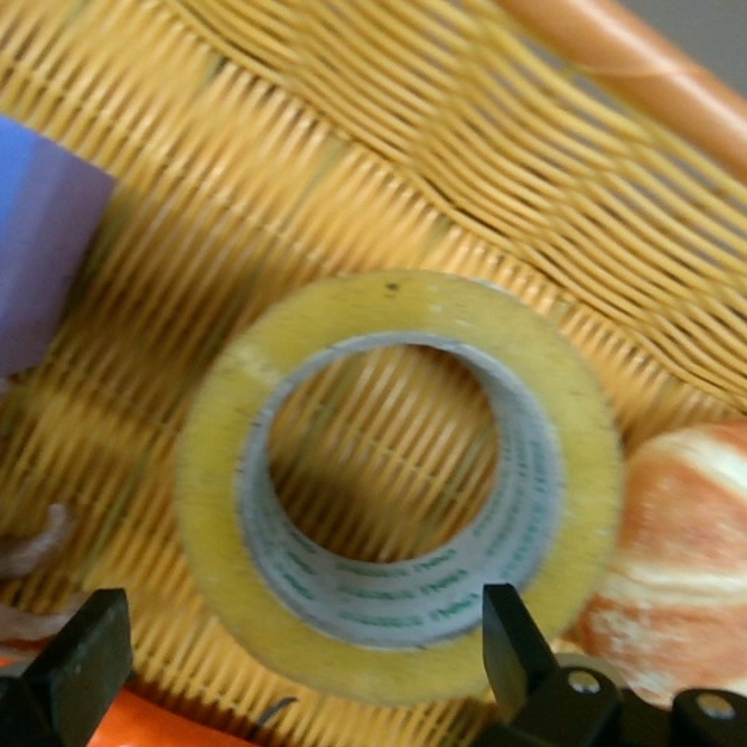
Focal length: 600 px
For a person facing the camera, which one is on their right, the tape or the croissant?
A) the croissant
B) the tape
B)
A person faces the camera. To push the tape toward the croissant, which way should they slide it, their right or left?
A) right
B) left
B)
